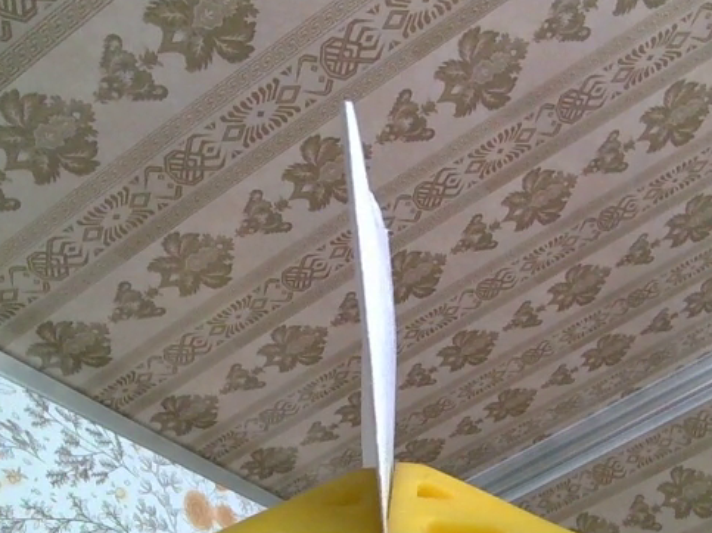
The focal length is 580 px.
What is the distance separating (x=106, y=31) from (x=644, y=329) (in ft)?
2.09

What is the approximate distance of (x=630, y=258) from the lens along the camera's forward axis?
0.59 metres

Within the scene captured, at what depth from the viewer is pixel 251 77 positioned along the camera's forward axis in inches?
15.57

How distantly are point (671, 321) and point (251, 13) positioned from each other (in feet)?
1.96

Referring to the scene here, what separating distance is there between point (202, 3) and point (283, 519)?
1.173 feet

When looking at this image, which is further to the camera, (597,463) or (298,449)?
(597,463)

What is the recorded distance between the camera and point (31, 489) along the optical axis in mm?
415

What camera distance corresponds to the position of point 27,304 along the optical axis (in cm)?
46.5

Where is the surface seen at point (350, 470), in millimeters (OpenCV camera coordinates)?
(-7, 265, 736)

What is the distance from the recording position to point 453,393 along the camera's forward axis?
68.1 centimetres

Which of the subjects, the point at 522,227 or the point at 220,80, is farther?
the point at 522,227

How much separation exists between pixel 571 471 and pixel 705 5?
0.60 meters

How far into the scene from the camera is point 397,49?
1.330 feet

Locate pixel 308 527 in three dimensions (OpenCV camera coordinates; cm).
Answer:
(-0.6, 3.3, 7.1)

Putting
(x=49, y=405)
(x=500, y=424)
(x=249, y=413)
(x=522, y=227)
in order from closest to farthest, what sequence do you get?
1. (x=49, y=405)
2. (x=522, y=227)
3. (x=249, y=413)
4. (x=500, y=424)

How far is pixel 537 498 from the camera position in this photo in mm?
788

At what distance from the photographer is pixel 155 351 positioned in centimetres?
52.8

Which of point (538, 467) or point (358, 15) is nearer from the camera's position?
point (358, 15)

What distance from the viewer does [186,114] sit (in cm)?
40.1

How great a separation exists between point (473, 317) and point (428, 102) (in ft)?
0.83

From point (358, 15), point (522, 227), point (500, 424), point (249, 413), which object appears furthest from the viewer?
point (500, 424)

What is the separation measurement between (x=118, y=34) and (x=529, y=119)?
12.01 inches

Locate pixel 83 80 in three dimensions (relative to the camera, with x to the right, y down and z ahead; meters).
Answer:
(-0.173, -0.118, 0.372)
